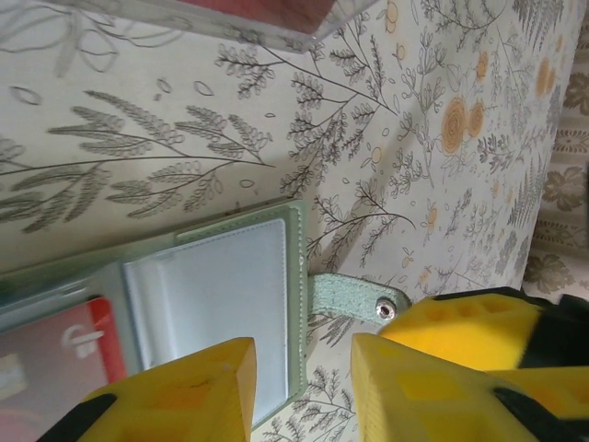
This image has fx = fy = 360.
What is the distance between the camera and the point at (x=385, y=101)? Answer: 19 cm
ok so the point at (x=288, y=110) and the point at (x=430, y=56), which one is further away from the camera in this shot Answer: the point at (x=430, y=56)
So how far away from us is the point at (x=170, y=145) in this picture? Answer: 11 cm
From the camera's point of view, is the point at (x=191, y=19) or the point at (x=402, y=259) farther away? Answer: the point at (x=402, y=259)
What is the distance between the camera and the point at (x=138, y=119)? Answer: 10 cm
